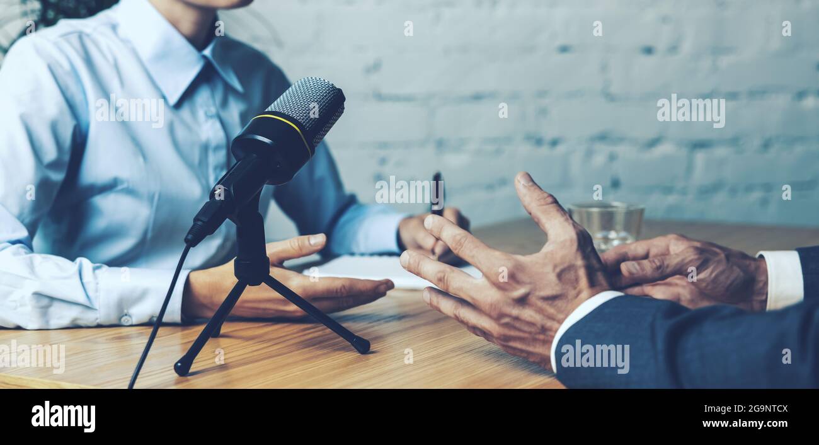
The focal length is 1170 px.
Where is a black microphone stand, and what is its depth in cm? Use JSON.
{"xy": [256, 277], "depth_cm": 100.9}
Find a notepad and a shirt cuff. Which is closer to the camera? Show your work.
Notepad: pixel (375, 270), depth: about 136.9 cm
Shirt cuff: pixel (138, 296), depth: about 111.7 cm
Depths: 111.7 < 136.9
Answer: shirt cuff
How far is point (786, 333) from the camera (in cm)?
88.1
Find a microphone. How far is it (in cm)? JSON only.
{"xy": [270, 149], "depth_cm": 95.9}
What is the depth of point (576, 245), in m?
0.99
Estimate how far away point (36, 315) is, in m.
1.11
